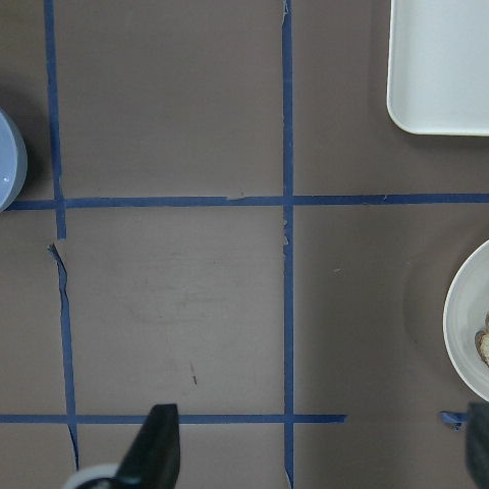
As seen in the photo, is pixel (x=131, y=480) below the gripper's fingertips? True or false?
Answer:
True.
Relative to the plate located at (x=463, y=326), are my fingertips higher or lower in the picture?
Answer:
Lower.
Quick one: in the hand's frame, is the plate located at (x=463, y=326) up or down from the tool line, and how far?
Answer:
2.5 in down.
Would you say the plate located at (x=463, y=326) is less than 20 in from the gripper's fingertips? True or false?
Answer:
True.
